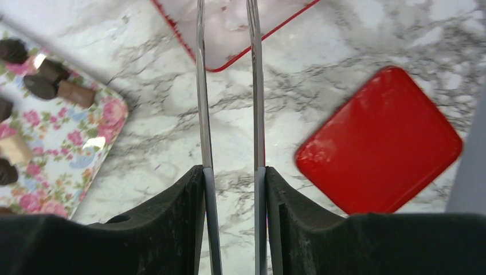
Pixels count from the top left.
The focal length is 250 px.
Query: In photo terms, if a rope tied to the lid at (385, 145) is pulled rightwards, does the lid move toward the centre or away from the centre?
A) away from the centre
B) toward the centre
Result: A)
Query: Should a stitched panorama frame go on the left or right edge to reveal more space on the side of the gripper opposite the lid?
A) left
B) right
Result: A)
